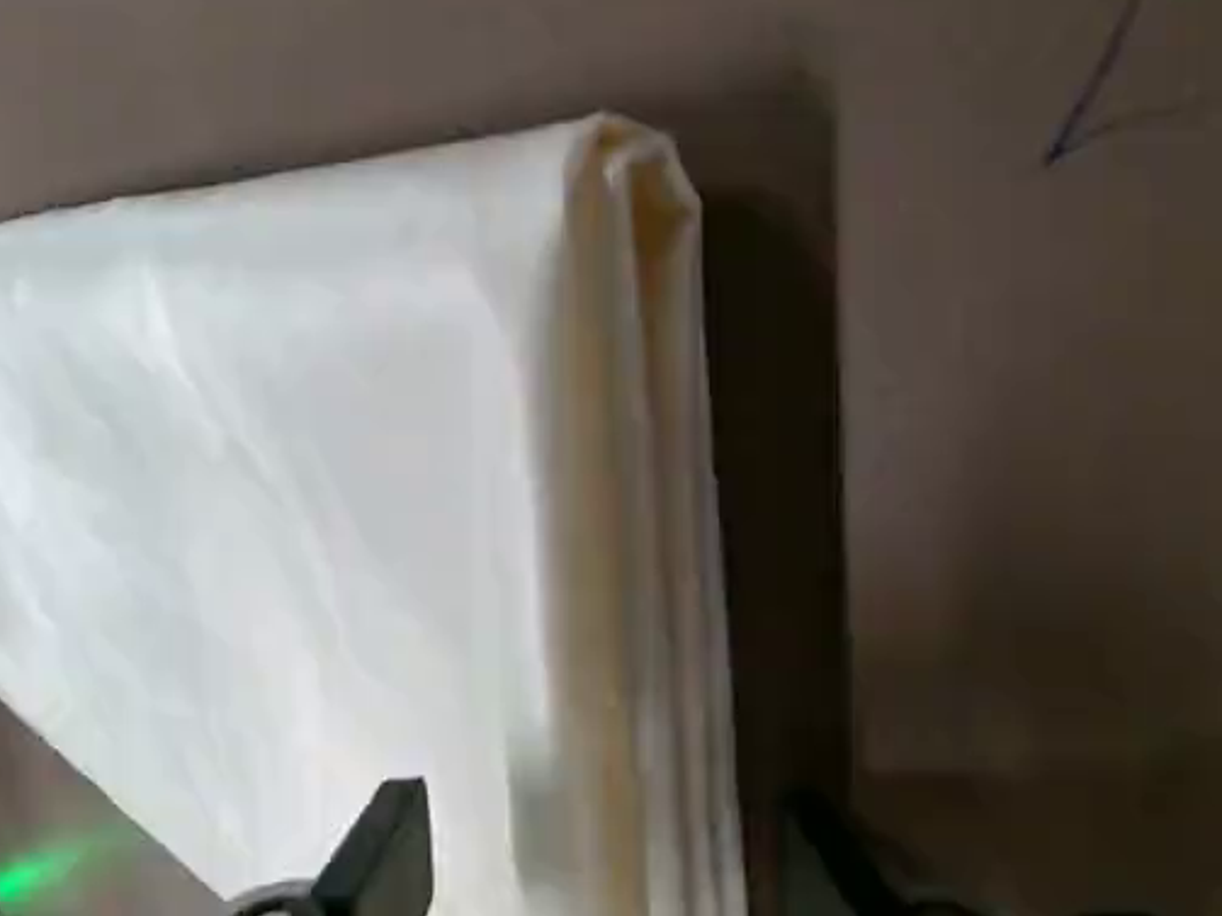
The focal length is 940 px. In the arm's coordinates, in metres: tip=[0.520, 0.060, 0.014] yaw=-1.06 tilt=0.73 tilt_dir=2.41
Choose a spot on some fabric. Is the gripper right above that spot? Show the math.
Fabric: at (302, 487)
Spot straight below the gripper: (612, 807)
Gap right in the picture ≈ -0.081 m
Gap up in the picture ≈ 0.039 m
Picture right, in the arm's axes = (cos(yaw), sin(yaw)) = (cos(-1.06), sin(-1.06)) = (0.489, -0.872)
Picture up, in the arm's axes = (-sin(yaw), cos(yaw)) = (0.872, 0.489)
Move = gap right · picture right + gap up · picture up = -0.081 · (0.489, -0.872) + 0.039 · (0.872, 0.489) = (-0.006, 0.090) m
Target = tip + move = (0.520, 0.060) + (-0.006, 0.090) = (0.514, 0.150) m
Length of the move = √((-0.006)² + 0.090²) = 0.090 m
Lined up (within 0.02 m)? 0.090 ≥ 0.02, so no
